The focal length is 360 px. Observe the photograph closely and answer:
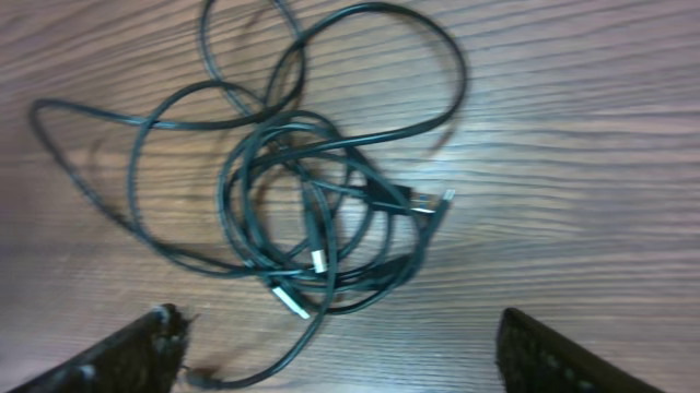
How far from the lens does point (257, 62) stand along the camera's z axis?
24.8 cm

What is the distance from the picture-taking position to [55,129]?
28.4 centimetres

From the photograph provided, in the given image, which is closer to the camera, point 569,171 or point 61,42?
point 569,171

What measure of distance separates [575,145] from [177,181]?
0.262 metres

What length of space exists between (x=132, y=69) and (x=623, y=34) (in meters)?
0.330

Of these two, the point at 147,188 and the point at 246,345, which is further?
the point at 147,188

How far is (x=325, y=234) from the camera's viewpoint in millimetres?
231

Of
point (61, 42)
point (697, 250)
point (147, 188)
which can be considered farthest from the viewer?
point (61, 42)

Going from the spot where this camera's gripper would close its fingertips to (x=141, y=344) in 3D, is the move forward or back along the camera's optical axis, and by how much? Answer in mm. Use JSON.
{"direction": "back", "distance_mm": 23}

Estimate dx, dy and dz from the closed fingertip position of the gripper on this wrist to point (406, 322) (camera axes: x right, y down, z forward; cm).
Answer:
(3.7, 4.4, 12.5)

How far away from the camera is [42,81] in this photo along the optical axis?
289 mm

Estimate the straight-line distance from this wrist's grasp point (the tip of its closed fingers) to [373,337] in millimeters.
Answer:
141

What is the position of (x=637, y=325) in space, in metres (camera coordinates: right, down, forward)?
(0.159, 0.072, 0.193)

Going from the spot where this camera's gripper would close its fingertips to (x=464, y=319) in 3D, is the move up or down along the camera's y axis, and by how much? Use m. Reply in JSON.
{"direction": "down", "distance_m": 0.040}

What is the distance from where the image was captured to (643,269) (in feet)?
0.635

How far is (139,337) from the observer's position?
73 mm

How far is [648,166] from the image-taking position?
0.195 m

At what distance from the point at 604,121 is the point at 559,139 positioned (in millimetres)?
25

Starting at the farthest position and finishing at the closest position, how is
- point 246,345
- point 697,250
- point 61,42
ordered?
1. point 61,42
2. point 246,345
3. point 697,250

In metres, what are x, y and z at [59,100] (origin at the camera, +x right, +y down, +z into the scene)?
(-0.232, -0.076, 0.284)

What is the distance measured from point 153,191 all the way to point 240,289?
0.099m

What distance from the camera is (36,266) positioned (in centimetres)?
28.2

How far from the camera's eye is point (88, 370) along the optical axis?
0.060 metres

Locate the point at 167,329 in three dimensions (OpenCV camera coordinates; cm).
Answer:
(-4.2, 3.1, 8.2)

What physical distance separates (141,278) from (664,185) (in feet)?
1.116

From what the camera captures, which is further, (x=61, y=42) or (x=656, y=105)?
(x=61, y=42)
